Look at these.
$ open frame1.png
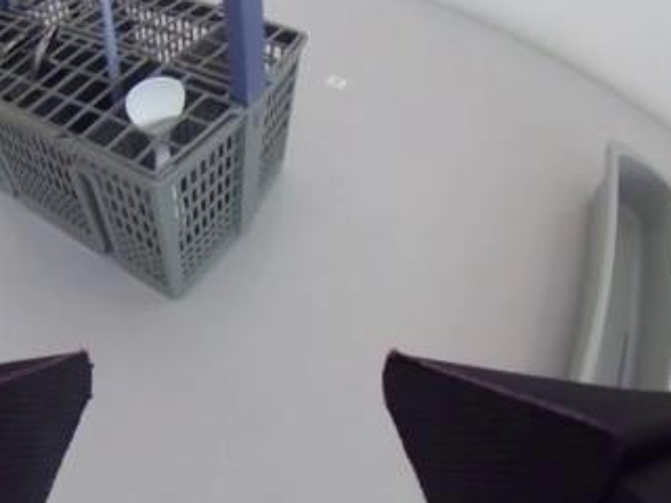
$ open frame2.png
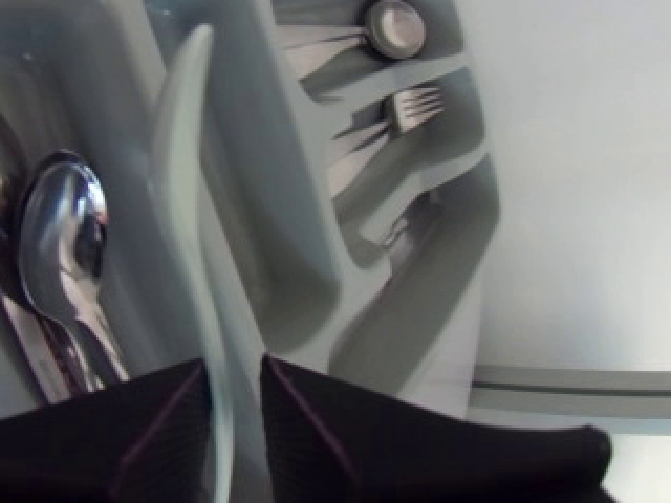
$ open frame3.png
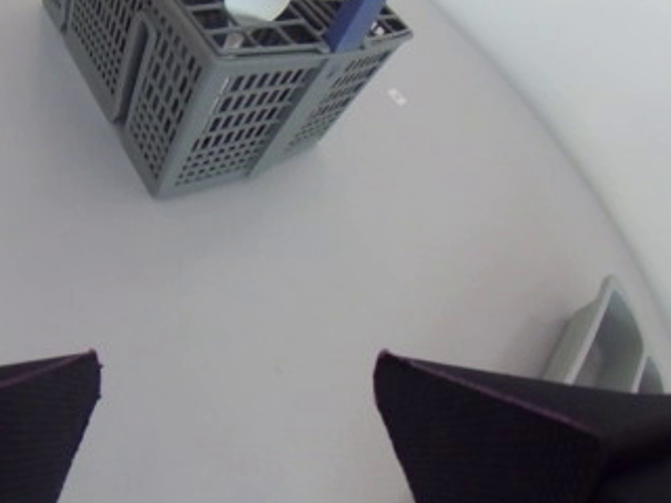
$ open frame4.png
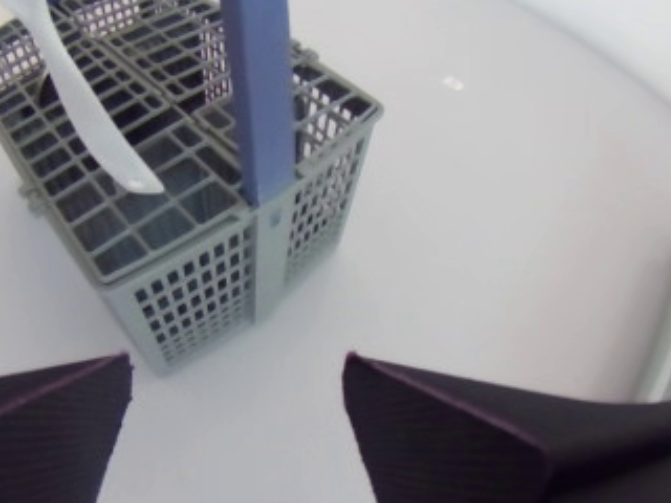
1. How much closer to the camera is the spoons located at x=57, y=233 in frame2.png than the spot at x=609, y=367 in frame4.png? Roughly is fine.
191 millimetres
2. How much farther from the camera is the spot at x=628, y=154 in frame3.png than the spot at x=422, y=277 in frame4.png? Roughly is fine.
259 millimetres
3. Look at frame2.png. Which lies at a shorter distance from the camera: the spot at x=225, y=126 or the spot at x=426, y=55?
the spot at x=225, y=126
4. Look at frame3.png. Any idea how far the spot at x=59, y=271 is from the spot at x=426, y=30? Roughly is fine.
about 518 millimetres
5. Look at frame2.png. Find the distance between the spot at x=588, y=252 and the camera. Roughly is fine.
about 624 millimetres
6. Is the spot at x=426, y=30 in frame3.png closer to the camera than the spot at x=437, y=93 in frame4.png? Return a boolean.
false
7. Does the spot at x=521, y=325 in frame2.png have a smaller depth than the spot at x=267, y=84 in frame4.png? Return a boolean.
false
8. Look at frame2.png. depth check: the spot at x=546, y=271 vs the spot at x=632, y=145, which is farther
the spot at x=546, y=271
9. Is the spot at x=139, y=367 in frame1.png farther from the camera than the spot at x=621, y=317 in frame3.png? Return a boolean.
false
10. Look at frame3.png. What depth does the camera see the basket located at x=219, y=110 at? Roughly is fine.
about 216 millimetres
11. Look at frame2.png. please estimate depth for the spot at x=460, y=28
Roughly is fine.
about 311 millimetres
